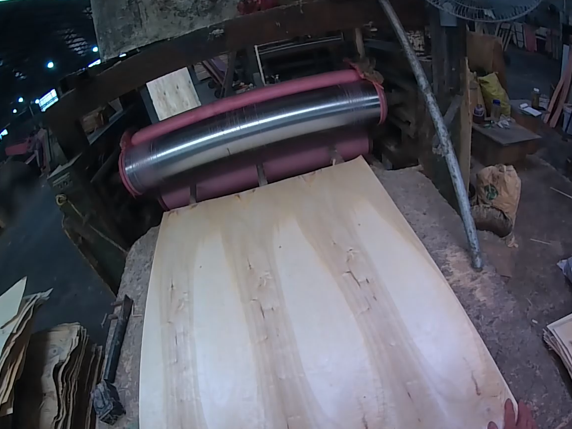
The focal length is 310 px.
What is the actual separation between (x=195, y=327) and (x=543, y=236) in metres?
2.479

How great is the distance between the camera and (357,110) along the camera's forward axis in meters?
1.198

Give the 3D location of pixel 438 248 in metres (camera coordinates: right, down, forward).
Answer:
(0.456, 0.098, 0.832)

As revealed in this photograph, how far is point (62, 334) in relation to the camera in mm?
1101

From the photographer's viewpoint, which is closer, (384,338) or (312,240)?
(384,338)

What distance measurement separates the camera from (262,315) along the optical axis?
773 millimetres

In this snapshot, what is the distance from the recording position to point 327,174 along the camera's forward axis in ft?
3.990

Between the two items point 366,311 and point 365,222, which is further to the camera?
point 365,222

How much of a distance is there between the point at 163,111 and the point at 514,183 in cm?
458.6

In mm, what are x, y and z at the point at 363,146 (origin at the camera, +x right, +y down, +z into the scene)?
(381, -348, 1482)

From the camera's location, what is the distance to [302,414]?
542mm

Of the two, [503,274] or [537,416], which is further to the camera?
[503,274]

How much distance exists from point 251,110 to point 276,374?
3.140 ft

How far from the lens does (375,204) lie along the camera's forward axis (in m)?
1.006

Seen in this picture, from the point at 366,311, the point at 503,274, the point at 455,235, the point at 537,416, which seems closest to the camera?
the point at 537,416

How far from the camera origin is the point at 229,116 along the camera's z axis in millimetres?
1180

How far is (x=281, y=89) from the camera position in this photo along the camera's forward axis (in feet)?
4.044

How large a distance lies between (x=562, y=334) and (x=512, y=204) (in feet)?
3.021

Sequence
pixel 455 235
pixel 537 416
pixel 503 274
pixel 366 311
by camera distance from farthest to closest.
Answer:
pixel 503 274 > pixel 455 235 > pixel 366 311 > pixel 537 416

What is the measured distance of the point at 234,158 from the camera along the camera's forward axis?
1284 mm

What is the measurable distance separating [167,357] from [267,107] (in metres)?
0.967

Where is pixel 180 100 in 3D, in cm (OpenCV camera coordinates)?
(-172.6, -185.0, 449.7)

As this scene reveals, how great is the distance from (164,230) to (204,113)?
517 mm
